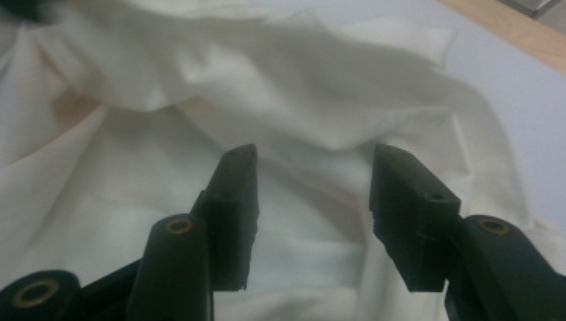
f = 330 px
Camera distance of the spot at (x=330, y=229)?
7.8 inches

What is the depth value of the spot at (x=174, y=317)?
1.8 inches

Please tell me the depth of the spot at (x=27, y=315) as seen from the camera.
2.0 inches

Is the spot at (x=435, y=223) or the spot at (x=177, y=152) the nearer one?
the spot at (x=435, y=223)

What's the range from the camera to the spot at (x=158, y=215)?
7.8 inches

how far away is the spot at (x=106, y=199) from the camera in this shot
8.1 inches

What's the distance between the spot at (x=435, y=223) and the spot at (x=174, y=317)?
2.1 inches

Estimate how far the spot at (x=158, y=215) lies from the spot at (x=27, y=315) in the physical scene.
6.1 inches

